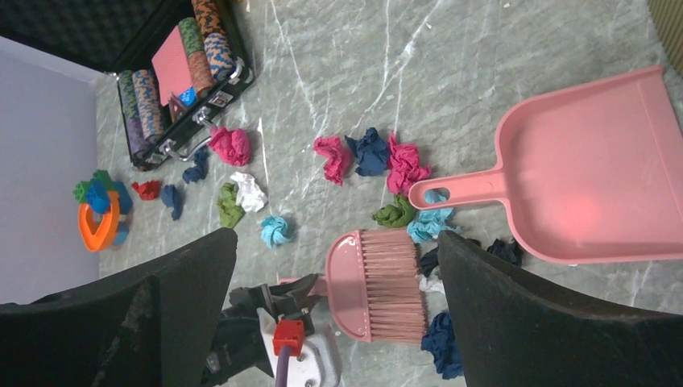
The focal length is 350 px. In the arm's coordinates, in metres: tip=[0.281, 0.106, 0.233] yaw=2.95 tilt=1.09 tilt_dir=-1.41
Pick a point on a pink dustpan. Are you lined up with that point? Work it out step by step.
Pink dustpan: at (584, 179)
Going straight down, the gripper lands at: (471, 233)
Offset right in the picture ≈ 0.094 m
Offset up in the picture ≈ 0.045 m
Picture right, in the arm's axes = (cos(yaw), sin(yaw)) = (cos(2.95), sin(2.95)) = (-0.982, 0.190)
Picture up, in the arm's axes = (-sin(yaw), cos(yaw)) = (-0.190, -0.982)
Move = offset right * picture right + offset up * picture up = 0.094 * (-0.982, 0.190) + 0.045 * (-0.190, -0.982) = (-0.101, -0.026) m
Target = tip + move = (0.281, 0.106) + (-0.101, -0.026) = (0.180, 0.080) m
Distance to move = sqrt((-0.101)^2 + (-0.026)^2) = 0.104 m
Lined up (within 0.02 m)? 0.104 >= 0.02, so no
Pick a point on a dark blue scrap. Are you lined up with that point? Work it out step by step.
Dark blue scrap: at (368, 148)
Going straight down, the gripper lands at: (471, 233)
Offset right in the picture ≈ -0.100 m
Offset up in the picture ≈ 0.091 m
Picture right, in the arm's axes = (cos(yaw), sin(yaw)) = (cos(2.95), sin(2.95)) = (-0.982, 0.190)
Picture up, in the arm's axes = (-sin(yaw), cos(yaw)) = (-0.190, -0.982)
Move = offset right * picture right + offset up * picture up = -0.100 * (-0.982, 0.190) + 0.091 * (-0.190, -0.982) = (0.081, -0.108) m
Target = tip + move = (0.281, 0.106) + (0.081, -0.108) = (0.362, -0.002) m
Distance to move = sqrt(0.081^2 + (-0.108)^2) = 0.135 m
Lined up (within 0.02 m)? 0.135 >= 0.02, so no
